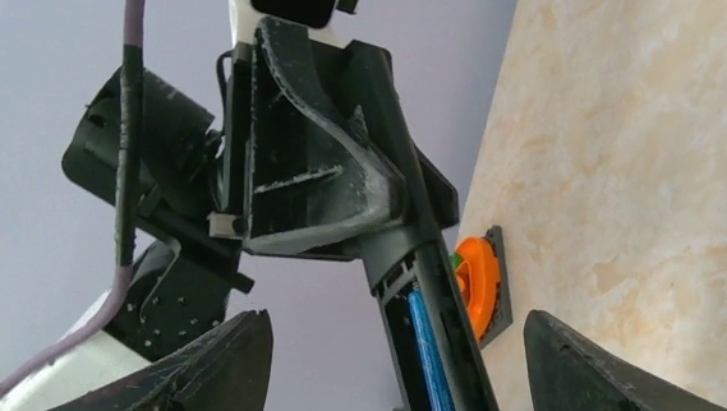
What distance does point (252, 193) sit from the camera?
227mm

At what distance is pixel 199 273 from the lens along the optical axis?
316 millimetres

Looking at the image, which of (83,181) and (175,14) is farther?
(175,14)

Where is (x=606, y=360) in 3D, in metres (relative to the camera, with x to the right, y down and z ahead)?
(0.046, 0.030, 0.100)

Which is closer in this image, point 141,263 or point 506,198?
point 141,263

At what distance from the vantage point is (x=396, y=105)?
0.203 m

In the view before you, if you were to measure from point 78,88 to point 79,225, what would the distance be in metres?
0.163

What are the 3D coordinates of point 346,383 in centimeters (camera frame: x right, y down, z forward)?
(-2.3, 25.4, 77.6)

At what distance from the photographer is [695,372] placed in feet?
1.055

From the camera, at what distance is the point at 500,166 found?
2.218 ft

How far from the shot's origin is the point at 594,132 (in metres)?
0.504

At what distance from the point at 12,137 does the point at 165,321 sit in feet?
1.590

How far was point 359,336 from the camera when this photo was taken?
77.7cm

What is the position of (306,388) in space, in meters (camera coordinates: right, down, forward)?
(-0.079, 0.255, 0.761)

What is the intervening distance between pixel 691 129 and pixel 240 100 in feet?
1.055

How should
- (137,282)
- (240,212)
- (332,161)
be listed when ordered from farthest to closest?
(137,282), (240,212), (332,161)

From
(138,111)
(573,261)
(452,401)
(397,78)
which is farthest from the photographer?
(397,78)

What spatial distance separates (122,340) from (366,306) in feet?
1.555

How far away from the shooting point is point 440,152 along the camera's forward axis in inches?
31.47

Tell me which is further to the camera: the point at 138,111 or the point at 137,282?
the point at 137,282

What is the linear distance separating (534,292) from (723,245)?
214 millimetres

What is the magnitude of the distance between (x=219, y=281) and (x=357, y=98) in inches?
6.09

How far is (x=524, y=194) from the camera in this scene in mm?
600
